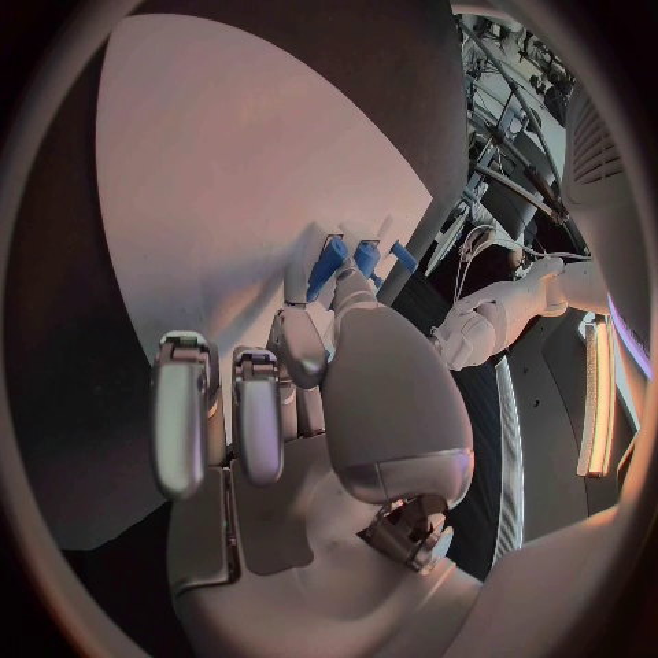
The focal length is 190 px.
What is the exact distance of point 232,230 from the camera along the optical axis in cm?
7.8

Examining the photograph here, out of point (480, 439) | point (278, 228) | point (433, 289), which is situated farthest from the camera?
point (433, 289)

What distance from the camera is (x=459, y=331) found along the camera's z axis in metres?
0.291

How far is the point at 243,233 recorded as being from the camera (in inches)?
3.29

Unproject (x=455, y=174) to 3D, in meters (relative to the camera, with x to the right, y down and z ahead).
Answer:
(0.293, -0.273, 0.294)

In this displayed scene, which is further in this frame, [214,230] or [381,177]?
[381,177]

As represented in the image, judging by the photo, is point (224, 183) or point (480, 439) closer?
point (224, 183)

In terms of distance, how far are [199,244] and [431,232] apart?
0.553 m

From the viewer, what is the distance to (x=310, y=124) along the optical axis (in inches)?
2.68

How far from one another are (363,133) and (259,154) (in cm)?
7.2

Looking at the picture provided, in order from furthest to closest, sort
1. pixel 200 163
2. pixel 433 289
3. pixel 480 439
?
pixel 433 289 → pixel 480 439 → pixel 200 163

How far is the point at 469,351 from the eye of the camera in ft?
0.884

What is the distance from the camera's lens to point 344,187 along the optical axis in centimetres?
11.4

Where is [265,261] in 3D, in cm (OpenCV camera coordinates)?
(-3.6, -3.3, 10.6)

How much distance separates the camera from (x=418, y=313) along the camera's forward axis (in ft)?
6.029

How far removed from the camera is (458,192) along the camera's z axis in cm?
41.7

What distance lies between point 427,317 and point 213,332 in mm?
2118

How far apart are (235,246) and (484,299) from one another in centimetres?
41.3

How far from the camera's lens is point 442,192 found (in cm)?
29.8

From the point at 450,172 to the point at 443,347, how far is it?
0.276 m

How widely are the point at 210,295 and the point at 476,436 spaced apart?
6.843 ft

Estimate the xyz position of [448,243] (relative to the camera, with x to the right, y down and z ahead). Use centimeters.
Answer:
(110.2, -60.0, 134.8)
